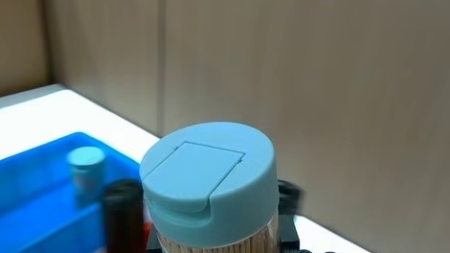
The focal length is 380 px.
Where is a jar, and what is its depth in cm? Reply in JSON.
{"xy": [210, 173], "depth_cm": 11.8}
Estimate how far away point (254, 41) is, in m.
0.54
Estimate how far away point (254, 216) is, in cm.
11.6
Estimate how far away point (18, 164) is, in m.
0.53
